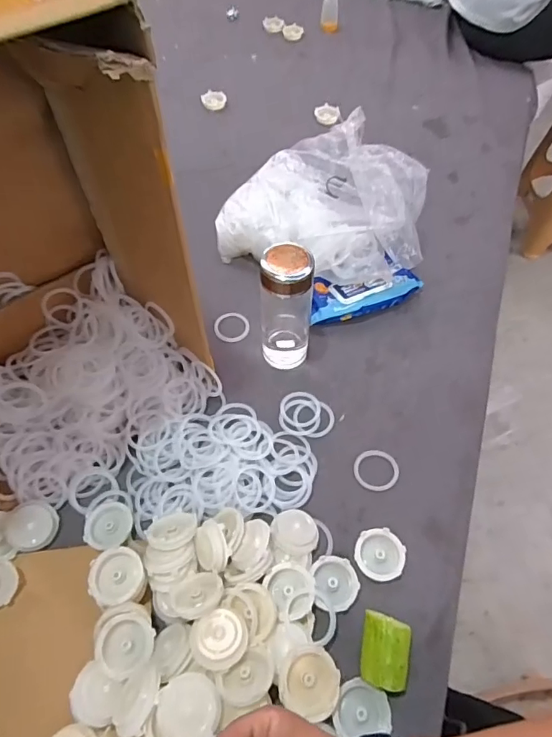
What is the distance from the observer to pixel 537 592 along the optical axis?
1206 mm

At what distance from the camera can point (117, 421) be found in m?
0.65

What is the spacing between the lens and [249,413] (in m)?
0.69

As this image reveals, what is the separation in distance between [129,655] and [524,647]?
41.53 inches

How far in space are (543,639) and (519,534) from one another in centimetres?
24.5

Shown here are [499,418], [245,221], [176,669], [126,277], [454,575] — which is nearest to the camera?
[176,669]

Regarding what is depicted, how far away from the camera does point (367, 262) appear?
80.0 cm

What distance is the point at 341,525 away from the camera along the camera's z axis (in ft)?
1.99

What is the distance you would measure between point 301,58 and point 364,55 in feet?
0.57

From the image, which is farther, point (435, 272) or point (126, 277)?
point (435, 272)

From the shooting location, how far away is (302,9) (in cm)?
140.4

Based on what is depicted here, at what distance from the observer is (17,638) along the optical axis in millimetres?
541

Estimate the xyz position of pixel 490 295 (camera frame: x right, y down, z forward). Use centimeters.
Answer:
(36.0, -12.3, 80.1)

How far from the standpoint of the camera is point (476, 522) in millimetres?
1285

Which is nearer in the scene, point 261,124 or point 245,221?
point 245,221

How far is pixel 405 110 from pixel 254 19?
1.876ft

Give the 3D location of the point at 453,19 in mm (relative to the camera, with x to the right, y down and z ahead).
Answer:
(531, -1042, 1421)

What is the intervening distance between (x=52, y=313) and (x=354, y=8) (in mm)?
1450

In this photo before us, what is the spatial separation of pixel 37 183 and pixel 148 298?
0.18 metres

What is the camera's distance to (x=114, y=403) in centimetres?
64.8

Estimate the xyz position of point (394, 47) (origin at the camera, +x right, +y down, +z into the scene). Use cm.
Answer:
(32.8, -89.0, 132.1)

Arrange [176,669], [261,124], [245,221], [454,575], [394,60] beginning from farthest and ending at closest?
[394,60] → [261,124] → [245,221] → [454,575] → [176,669]

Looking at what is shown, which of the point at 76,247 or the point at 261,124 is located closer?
the point at 76,247
